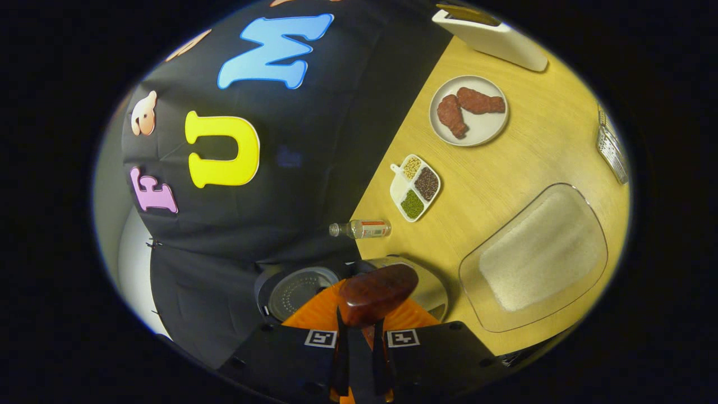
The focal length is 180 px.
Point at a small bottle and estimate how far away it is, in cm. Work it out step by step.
Location: (362, 229)
Edges: (328, 229), (391, 229)
Span in the image = 391 - 328 = 63 px
Actual span ≈ 19.8 cm
Depth = focal length * actual span / span in the image = 180 * 19.8 / 63 = 56.6 cm
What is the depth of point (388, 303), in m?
0.071
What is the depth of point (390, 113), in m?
0.537
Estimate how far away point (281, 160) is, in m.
0.566
